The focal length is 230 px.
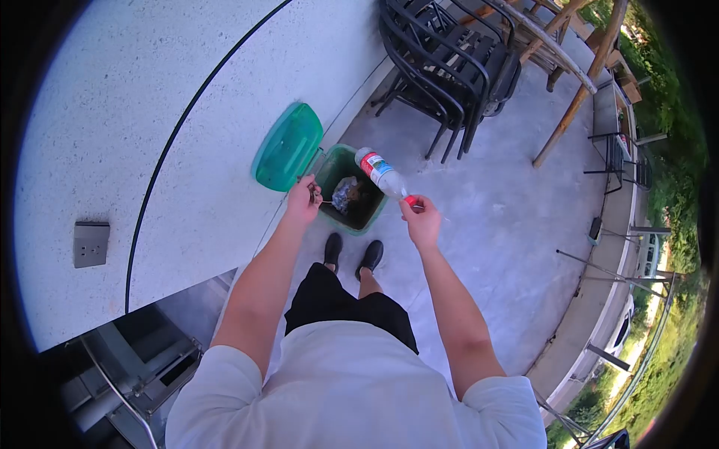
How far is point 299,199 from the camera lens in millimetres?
509

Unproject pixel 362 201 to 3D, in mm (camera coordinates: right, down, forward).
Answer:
(-21, -115, 1295)

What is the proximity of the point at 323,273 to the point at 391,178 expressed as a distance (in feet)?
1.69

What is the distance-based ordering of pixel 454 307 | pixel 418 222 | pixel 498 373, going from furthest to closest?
pixel 418 222 > pixel 454 307 > pixel 498 373

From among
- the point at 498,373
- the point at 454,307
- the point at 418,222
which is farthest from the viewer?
the point at 418,222

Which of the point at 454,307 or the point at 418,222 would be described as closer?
the point at 454,307

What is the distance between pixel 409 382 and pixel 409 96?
3.810 ft

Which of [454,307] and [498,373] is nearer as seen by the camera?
[498,373]

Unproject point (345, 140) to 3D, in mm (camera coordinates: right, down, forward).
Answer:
(-138, -556, 1490)

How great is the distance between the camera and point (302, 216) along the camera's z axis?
513 millimetres

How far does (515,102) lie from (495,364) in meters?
2.08

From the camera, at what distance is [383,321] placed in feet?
2.15

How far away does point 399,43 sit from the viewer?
0.68m

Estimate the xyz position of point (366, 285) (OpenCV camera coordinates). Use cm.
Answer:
(0.2, 34.3, 121.7)

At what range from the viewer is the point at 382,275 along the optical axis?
1467 mm

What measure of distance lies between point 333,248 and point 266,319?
110.3 cm

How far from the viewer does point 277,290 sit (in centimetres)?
38.8

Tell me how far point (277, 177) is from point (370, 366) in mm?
761

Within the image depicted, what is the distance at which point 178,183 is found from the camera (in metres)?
0.38

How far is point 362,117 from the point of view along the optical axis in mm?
1450

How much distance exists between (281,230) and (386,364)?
33.8cm

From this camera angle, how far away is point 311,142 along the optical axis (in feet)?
3.04
